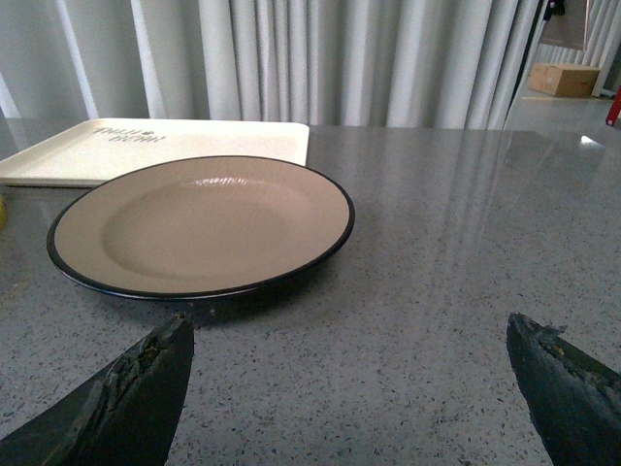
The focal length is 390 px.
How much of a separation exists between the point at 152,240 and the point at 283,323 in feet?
0.442

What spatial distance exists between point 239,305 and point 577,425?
225 millimetres

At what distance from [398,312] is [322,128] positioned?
497mm

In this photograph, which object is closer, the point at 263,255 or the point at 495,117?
the point at 263,255

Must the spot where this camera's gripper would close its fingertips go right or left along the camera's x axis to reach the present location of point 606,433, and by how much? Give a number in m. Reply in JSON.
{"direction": "right", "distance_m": 0.046}

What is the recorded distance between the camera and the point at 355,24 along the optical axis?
64.1 centimetres

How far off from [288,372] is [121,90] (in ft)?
2.255

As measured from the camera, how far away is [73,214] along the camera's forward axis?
0.953 feet

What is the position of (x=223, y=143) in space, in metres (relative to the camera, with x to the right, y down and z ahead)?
(-0.136, -0.148, 0.602)

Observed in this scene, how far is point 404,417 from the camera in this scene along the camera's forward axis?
0.202 metres

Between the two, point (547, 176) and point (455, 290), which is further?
point (547, 176)

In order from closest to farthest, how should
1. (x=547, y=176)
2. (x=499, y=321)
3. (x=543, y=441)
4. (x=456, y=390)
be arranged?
(x=543, y=441) < (x=456, y=390) < (x=499, y=321) < (x=547, y=176)

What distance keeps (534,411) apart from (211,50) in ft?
2.304

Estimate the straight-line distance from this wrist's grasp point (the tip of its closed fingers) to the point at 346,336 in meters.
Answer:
0.158

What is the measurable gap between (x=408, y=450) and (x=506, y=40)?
686 millimetres

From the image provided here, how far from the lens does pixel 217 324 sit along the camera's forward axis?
25.9 centimetres

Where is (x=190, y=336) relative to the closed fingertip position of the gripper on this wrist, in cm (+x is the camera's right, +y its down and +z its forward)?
(-3.8, 0.3, -0.2)

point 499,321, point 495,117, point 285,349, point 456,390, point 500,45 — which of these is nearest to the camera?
point 456,390

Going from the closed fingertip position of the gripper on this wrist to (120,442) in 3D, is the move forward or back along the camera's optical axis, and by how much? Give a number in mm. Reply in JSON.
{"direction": "back", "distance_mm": 32}

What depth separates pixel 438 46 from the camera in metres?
0.683

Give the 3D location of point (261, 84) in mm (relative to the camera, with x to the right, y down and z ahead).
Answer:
(-88, -274, 690)

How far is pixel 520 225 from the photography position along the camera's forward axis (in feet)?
1.289

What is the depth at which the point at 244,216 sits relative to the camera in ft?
1.156

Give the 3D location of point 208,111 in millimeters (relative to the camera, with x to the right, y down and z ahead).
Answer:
(-198, -244, 742)

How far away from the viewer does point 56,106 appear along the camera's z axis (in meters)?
0.751

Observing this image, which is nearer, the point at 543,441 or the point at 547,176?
the point at 543,441

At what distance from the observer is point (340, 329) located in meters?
0.257
